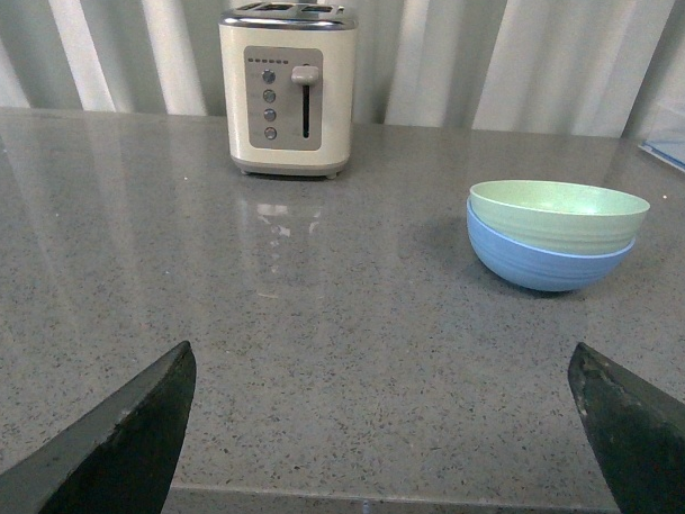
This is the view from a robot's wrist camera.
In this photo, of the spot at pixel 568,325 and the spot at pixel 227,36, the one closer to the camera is the spot at pixel 568,325.
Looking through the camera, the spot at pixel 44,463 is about 6 centimeters away.
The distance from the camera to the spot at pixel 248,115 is 51 centimeters.
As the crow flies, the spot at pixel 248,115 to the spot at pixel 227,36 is 8 centimeters.
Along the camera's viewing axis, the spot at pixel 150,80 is 79 centimeters out.
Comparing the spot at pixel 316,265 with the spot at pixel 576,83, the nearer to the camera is the spot at pixel 316,265.
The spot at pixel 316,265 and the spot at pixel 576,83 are 65 centimeters apart.
